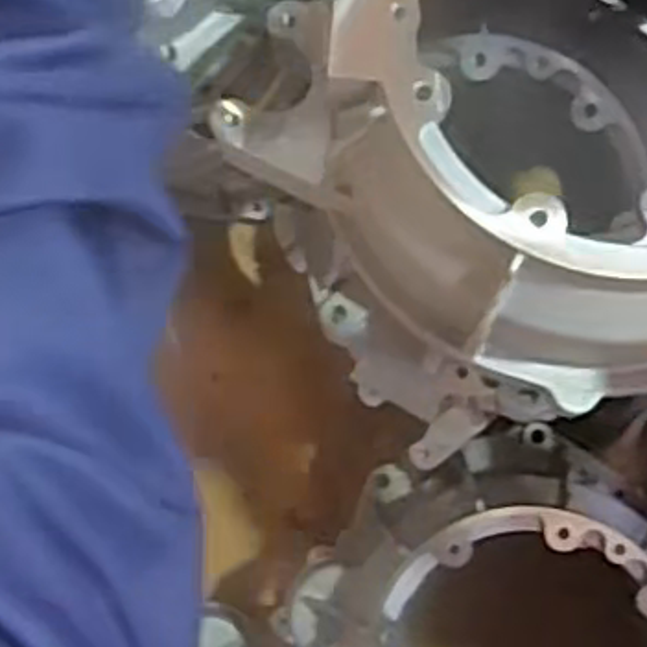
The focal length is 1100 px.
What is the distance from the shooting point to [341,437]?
107.7cm

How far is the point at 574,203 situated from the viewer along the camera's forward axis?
3.531ft

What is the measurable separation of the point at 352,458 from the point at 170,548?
777 millimetres

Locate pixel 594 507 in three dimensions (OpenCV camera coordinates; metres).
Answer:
(0.213, 0.145, 0.869)

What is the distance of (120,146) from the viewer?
0.312 meters

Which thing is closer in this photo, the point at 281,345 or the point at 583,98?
the point at 583,98

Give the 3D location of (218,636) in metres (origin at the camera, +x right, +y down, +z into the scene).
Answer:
(-0.095, 0.284, 0.991)

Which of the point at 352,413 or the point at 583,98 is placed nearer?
the point at 583,98

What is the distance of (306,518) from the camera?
1058 mm

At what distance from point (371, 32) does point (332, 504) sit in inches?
23.79

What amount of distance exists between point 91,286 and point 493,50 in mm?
515

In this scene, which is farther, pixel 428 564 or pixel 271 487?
pixel 271 487

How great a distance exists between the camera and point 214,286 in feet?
3.530

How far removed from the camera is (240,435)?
3.498 feet

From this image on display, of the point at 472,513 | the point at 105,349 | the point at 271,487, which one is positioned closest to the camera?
the point at 105,349

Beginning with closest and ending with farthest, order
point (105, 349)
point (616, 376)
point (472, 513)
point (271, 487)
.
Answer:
point (105, 349)
point (616, 376)
point (472, 513)
point (271, 487)

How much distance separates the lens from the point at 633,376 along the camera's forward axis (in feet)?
2.028

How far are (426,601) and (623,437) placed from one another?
254 mm

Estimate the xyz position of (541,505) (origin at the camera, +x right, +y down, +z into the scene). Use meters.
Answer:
(0.166, 0.139, 0.840)

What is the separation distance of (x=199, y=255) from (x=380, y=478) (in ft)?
0.958

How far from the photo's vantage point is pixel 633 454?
1.088 meters

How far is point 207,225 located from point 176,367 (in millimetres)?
139

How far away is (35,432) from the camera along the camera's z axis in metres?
0.284
